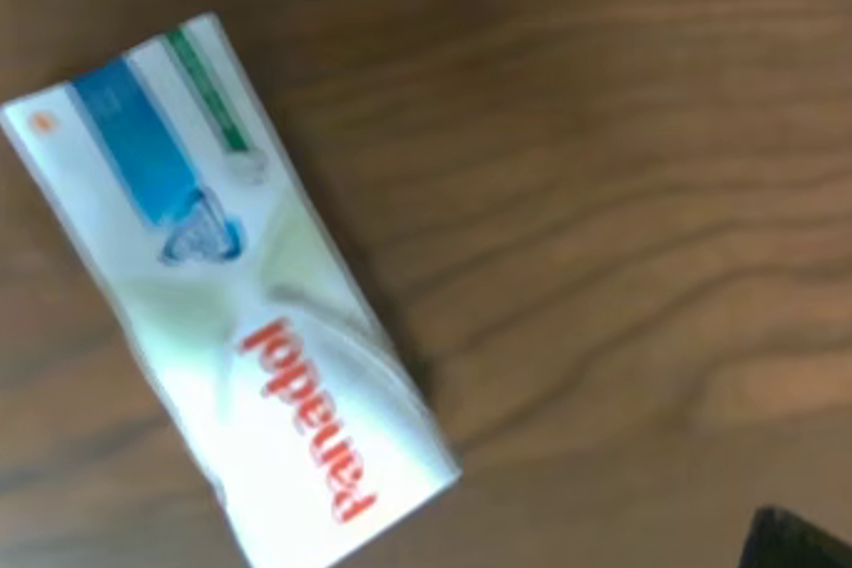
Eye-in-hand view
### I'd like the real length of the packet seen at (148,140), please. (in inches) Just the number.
4.6

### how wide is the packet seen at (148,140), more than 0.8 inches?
yes

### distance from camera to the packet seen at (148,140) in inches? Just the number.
6.7

